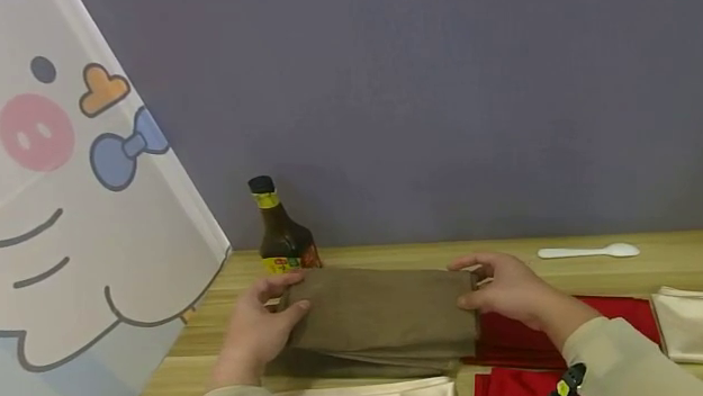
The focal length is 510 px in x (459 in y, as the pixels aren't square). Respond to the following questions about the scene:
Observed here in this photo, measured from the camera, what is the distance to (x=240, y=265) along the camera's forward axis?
2.991ft

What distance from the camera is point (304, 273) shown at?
0.698m

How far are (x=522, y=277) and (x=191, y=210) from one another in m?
0.527

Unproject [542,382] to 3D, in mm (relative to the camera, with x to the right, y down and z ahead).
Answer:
(220, 239, 556)

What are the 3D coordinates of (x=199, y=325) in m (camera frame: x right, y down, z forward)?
(-0.215, 0.207, 0.801)

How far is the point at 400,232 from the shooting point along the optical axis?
89.1 cm

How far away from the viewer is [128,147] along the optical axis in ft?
2.376

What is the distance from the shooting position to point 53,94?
628mm

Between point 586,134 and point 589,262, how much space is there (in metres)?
0.243

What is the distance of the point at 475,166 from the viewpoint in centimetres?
83.7

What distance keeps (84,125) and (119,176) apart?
0.079 meters

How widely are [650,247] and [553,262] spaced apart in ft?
0.541

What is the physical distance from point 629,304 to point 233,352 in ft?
1.598

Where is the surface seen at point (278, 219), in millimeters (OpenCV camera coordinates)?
(-101, 35, 773)

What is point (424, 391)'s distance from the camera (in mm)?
591

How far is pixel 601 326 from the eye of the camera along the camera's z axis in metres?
0.454

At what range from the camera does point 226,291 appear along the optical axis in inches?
33.91
